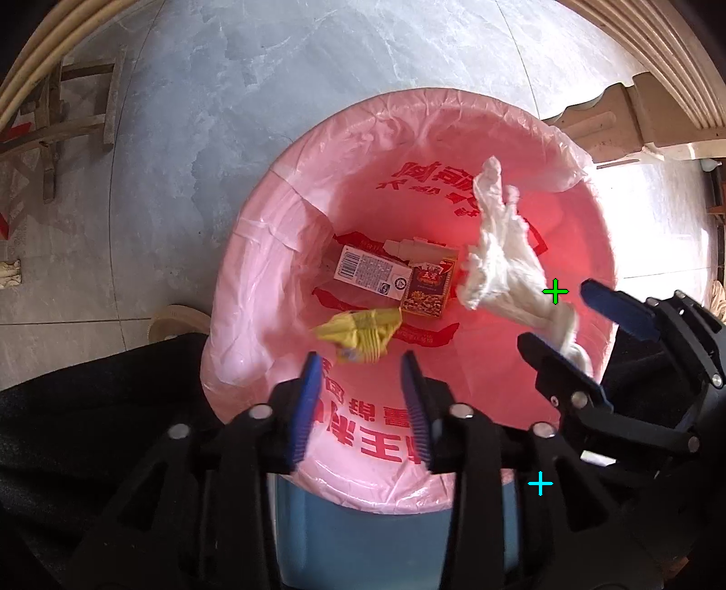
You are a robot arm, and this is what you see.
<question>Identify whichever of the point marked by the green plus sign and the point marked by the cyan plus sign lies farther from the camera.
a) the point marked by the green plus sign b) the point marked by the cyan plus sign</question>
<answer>a)</answer>
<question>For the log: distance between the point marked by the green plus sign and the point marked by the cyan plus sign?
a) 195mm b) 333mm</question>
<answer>a)</answer>
